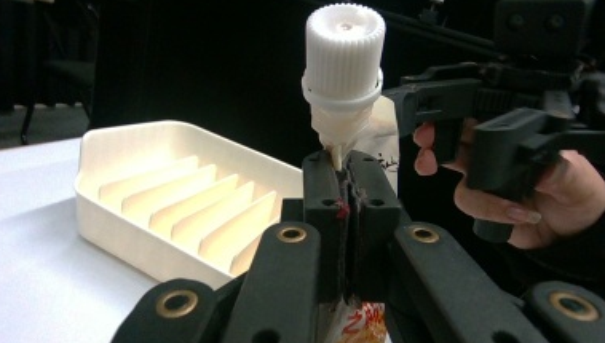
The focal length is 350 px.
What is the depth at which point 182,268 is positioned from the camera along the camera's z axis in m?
0.259

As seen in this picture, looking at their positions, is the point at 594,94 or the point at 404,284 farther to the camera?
the point at 594,94

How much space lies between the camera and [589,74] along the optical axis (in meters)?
0.191

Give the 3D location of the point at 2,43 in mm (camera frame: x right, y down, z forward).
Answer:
(-1596, -680, 1840)

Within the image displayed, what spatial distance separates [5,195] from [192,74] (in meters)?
0.852

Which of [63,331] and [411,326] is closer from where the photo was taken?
[411,326]

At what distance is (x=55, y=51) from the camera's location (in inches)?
80.80

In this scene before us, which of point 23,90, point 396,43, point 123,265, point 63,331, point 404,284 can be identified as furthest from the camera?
point 23,90

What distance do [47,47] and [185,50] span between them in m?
1.478

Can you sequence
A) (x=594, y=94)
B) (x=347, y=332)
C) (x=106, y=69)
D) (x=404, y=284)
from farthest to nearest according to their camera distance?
(x=106, y=69), (x=594, y=94), (x=347, y=332), (x=404, y=284)

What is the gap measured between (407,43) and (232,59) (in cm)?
51.2

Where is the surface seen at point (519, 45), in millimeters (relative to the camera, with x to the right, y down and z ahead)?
(126, -73, 198)

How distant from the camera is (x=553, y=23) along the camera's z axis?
0.182 meters

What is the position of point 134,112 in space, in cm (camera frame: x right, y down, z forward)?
(-61.7, -21.8, 127.6)

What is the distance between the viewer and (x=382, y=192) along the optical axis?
81 millimetres

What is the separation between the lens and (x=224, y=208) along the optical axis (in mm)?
317

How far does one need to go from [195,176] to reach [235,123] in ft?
2.452

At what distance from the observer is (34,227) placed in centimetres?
30.3

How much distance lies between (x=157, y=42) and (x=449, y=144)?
1.164 meters

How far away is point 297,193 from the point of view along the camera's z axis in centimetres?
35.7

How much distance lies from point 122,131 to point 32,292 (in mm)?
149

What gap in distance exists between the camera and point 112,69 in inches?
50.45

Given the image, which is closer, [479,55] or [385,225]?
[385,225]
